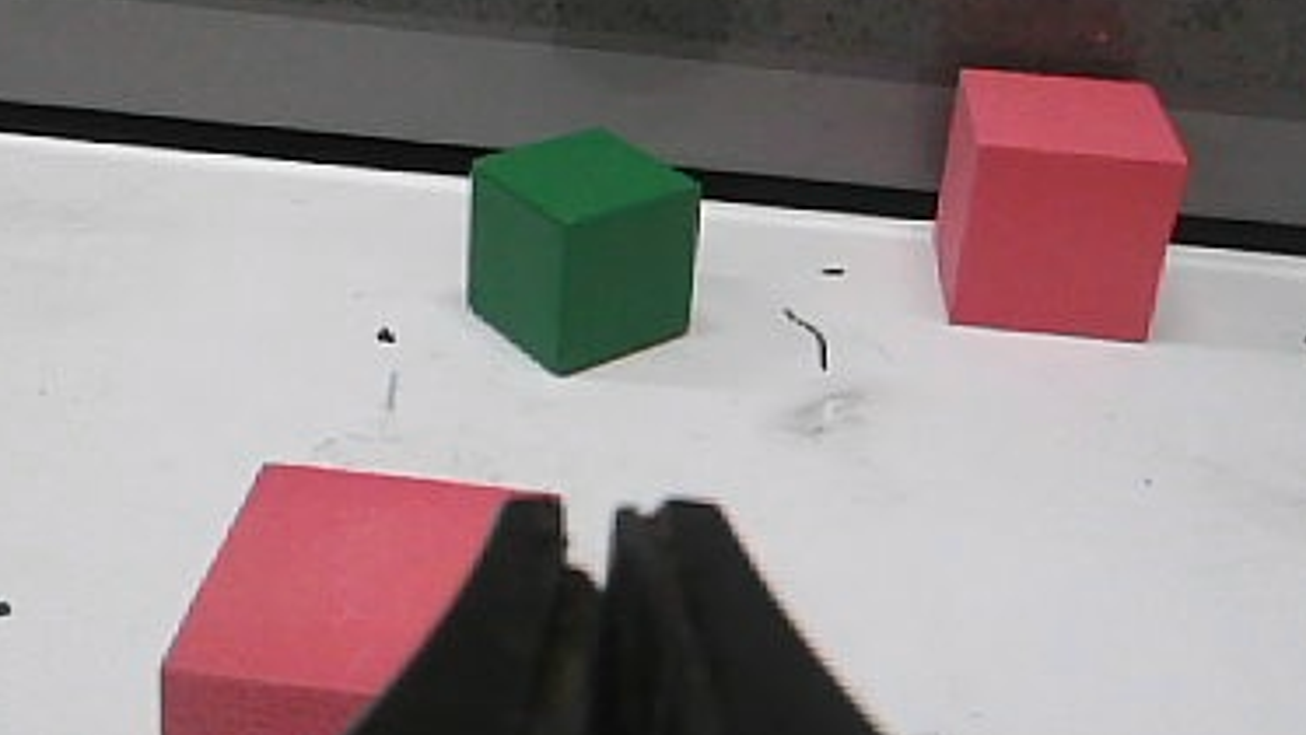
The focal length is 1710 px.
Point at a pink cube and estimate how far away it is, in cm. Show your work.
Position in the image: (1062, 197)
Edge pixels: (1049, 335), (1073, 77)
Apparent size = √((1073 − 1049)² + (335 − 77)²) = 259 px
Actual size ≈ 8.2 cm
Distance = focal length × actual size / apparent size = 1710 × 8.2 / 259 = 54.1 cm
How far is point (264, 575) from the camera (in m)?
0.304
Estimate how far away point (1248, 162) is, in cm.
56.4
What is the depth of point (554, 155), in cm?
49.5
